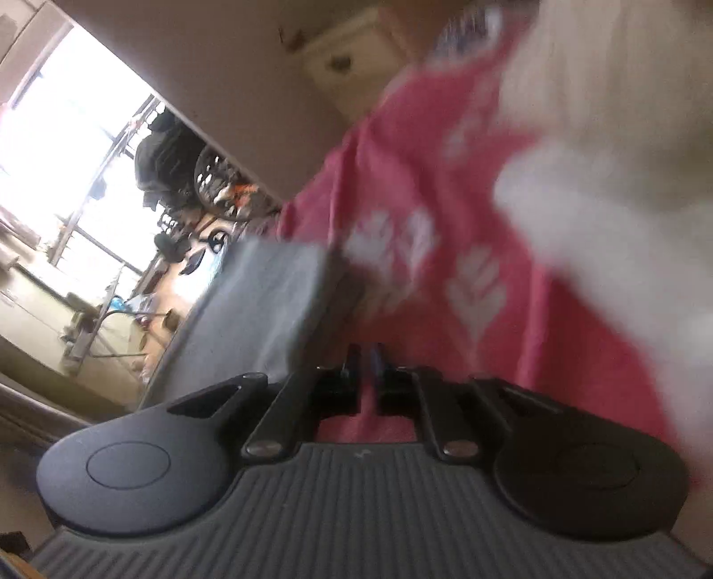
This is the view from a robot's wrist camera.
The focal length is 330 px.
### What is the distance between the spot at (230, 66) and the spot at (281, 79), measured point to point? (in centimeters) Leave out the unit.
17.3

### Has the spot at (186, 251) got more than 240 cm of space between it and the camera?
nope

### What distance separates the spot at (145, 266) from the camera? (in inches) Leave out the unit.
96.7

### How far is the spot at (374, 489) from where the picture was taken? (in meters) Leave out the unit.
0.048

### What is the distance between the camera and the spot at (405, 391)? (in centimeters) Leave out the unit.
8.8

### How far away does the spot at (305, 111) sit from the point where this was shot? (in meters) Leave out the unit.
0.955

